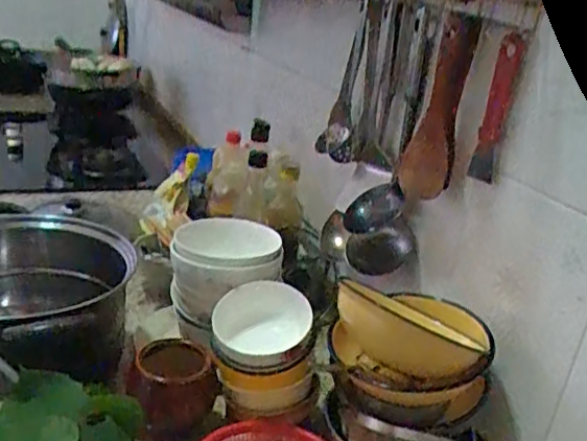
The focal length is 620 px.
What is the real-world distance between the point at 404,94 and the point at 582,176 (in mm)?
285

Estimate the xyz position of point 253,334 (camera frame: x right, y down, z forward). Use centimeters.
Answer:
(-5.0, 14.3, 77.3)

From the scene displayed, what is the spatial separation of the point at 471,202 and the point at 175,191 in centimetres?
64.0

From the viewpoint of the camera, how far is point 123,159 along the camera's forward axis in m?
1.47

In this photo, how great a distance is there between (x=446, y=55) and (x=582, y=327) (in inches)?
13.01

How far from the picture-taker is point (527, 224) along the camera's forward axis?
2.202 ft

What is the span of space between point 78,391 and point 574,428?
49.9 cm

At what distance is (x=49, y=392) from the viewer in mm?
604

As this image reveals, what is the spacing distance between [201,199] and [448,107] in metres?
0.61

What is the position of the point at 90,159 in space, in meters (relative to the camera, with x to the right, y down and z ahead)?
(-0.479, -0.144, 1.462)

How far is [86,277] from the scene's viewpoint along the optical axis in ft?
3.30

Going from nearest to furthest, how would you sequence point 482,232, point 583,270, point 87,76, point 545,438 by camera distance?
point 583,270 → point 545,438 → point 482,232 → point 87,76

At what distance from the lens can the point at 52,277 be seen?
980mm

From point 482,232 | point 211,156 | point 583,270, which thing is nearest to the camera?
point 583,270

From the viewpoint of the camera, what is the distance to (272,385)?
70.6cm

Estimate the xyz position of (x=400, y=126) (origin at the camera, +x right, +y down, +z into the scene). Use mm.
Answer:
(147, -128, 849)

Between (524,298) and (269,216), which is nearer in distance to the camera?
(524,298)

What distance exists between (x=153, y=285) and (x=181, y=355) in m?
0.31

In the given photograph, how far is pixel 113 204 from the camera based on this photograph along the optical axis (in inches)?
51.59

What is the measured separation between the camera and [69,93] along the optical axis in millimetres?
1765

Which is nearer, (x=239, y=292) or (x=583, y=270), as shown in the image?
(x=583, y=270)

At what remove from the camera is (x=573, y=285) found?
620mm
